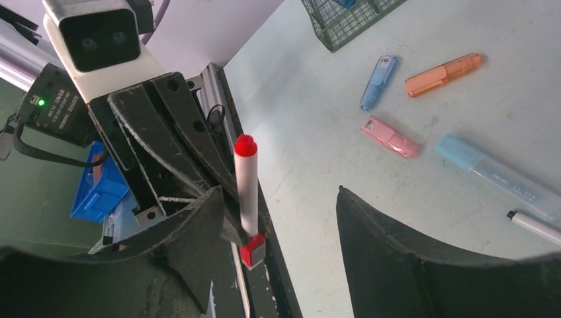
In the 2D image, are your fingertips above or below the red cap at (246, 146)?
Below.

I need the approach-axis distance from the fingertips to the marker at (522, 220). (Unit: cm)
3.3 cm.

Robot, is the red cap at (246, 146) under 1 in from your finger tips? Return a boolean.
False

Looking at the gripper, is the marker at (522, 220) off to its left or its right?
Right.

